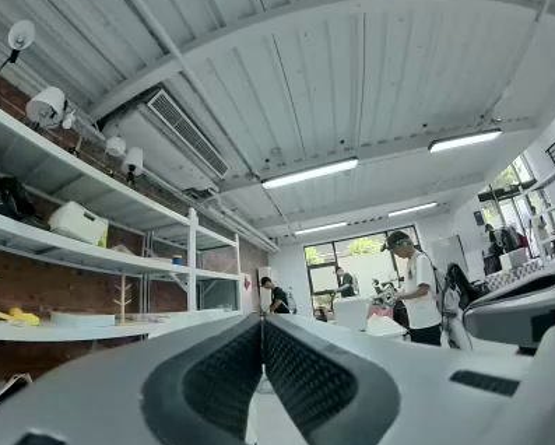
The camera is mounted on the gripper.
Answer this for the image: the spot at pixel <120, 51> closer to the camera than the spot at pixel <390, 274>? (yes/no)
yes
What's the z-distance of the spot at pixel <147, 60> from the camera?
~1.21 m
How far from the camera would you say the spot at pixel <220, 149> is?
~2.41 m
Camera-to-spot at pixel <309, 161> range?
~2.82 m
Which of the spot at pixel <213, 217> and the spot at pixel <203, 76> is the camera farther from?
the spot at pixel <213, 217>
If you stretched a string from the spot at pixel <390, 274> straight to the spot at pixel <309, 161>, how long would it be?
~4.62 m
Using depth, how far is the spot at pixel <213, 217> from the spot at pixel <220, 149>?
~1.33 m
